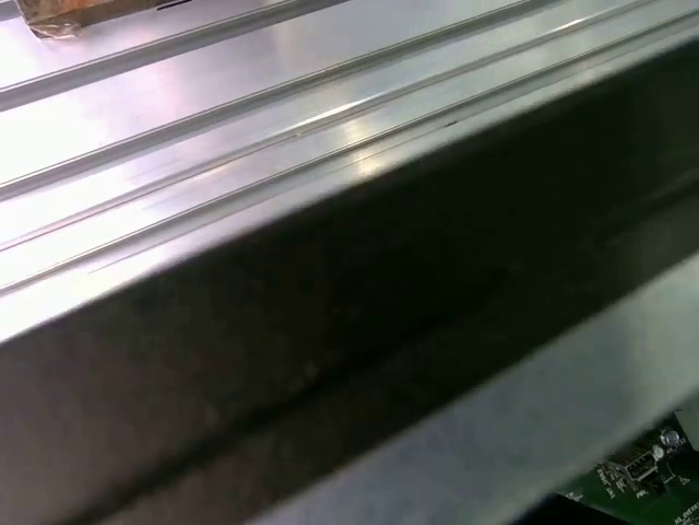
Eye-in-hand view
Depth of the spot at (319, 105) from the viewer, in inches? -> 8.1 in.
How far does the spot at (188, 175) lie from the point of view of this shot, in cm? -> 19.0 cm.
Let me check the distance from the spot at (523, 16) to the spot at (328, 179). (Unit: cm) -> 14.4 cm.
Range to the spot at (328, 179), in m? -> 0.198 m.
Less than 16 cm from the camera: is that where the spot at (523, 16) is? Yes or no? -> No.
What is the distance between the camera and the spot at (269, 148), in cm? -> 19.8 cm.
